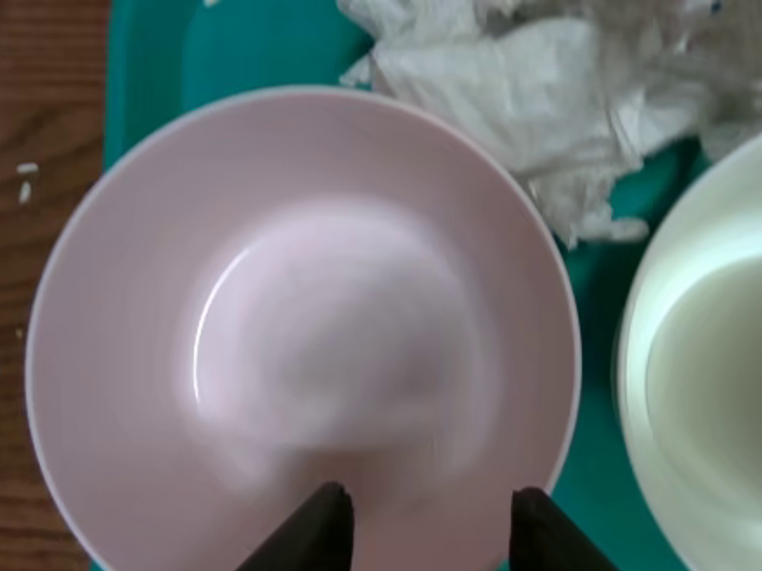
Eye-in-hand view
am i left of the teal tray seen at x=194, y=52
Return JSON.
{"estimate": false}
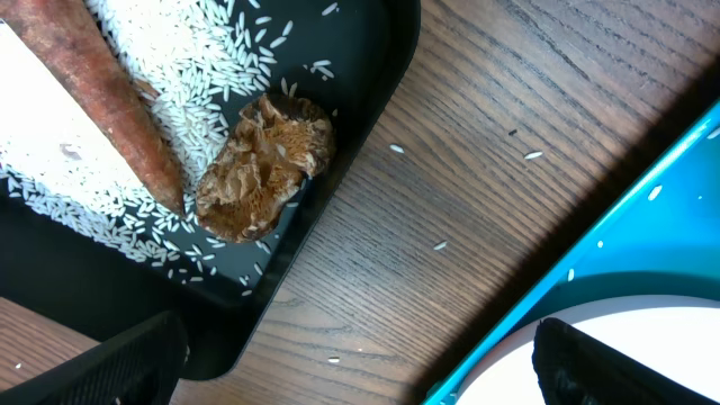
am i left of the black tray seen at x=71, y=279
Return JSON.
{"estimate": false}
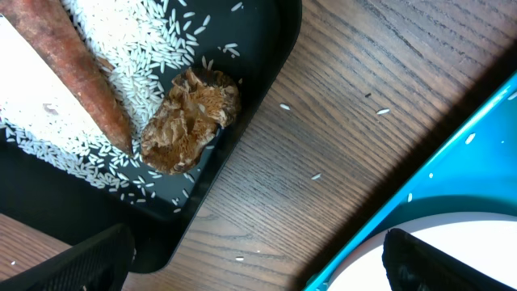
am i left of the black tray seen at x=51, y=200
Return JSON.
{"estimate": false}
